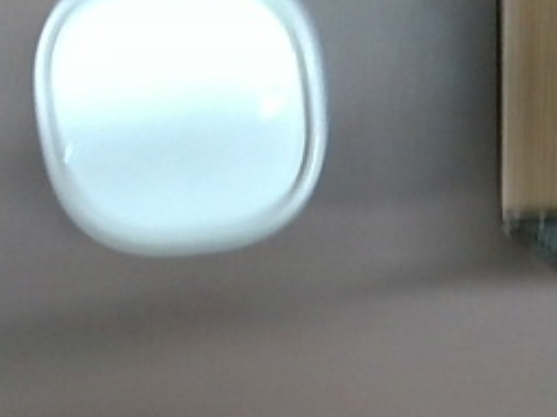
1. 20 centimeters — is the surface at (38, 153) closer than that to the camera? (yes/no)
No
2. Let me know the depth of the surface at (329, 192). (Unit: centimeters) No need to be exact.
53 centimeters
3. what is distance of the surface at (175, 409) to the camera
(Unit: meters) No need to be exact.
0.56 meters
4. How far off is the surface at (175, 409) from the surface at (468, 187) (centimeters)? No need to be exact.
24 centimeters
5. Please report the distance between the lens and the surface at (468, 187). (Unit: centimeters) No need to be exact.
53 centimeters
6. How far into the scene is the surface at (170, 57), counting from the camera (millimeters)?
391 millimeters
